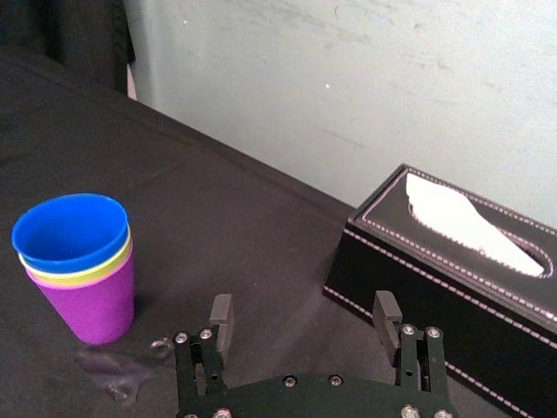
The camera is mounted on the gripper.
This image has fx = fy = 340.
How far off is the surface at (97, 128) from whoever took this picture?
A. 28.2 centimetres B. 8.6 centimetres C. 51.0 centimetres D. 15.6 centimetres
C
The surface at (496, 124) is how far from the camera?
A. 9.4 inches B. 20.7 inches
B
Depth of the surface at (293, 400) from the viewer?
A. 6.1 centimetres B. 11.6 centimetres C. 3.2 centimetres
B
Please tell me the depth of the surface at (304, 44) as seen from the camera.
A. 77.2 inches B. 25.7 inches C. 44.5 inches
B
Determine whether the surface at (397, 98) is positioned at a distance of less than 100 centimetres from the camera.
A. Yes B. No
A
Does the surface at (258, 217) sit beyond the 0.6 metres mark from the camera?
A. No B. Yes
A
